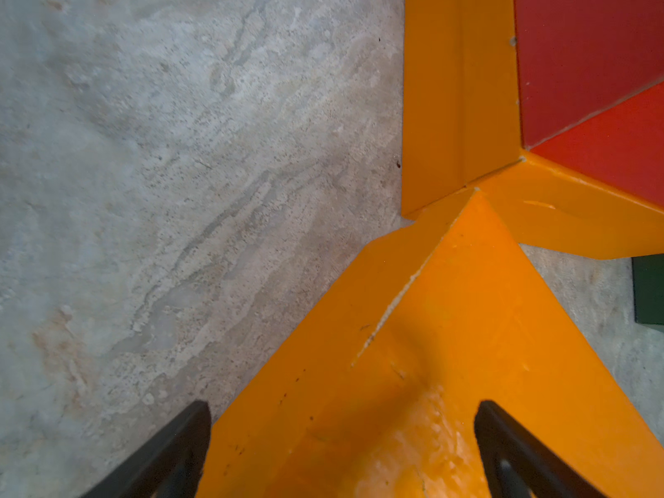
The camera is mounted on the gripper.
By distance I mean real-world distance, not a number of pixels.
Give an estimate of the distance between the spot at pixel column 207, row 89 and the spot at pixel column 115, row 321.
6.3 inches
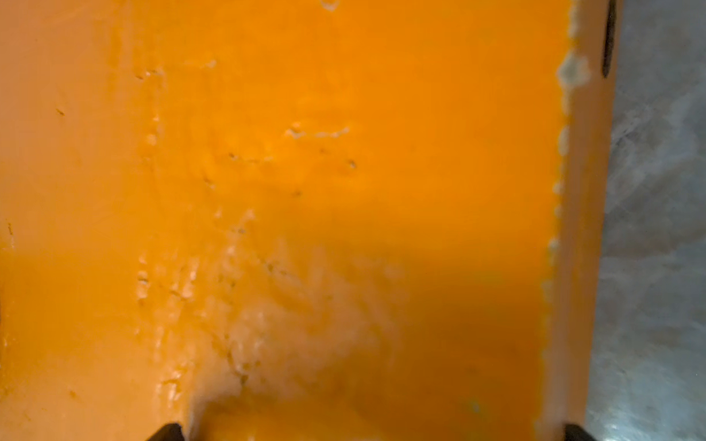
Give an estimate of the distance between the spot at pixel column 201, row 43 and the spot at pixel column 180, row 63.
0.4 inches
